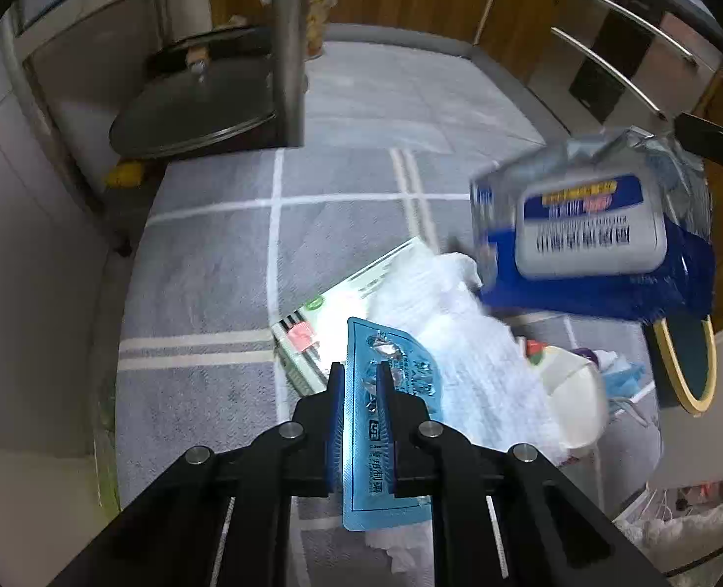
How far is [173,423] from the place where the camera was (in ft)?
0.51

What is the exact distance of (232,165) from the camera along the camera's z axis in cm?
25.9

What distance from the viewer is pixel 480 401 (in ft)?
0.41

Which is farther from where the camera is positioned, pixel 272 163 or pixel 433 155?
pixel 433 155

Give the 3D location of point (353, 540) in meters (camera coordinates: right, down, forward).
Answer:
(-0.004, 0.151, 0.140)

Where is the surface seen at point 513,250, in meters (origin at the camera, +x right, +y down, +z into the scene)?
(0.087, -0.025, 0.159)

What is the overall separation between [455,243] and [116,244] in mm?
535

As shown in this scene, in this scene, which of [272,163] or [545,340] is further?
[272,163]

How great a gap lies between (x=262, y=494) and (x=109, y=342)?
0.51 meters

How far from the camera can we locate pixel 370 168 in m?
0.28

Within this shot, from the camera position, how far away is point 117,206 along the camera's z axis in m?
0.35

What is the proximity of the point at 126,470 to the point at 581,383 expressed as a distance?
29.0cm

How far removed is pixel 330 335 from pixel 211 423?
0.10 meters

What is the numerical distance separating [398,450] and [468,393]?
71 mm

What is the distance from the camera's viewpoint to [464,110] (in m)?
0.82

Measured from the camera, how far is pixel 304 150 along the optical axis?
27.8cm

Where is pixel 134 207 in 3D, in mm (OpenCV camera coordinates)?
(-342, -132, 351)

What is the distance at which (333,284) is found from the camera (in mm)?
218

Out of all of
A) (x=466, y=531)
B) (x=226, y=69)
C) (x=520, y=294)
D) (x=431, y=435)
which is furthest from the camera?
(x=226, y=69)

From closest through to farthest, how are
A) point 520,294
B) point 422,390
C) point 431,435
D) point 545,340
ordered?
1. point 431,435
2. point 422,390
3. point 520,294
4. point 545,340

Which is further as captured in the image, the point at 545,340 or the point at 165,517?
the point at 545,340

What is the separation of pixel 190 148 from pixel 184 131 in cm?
4.0

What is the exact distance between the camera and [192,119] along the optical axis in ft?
0.99
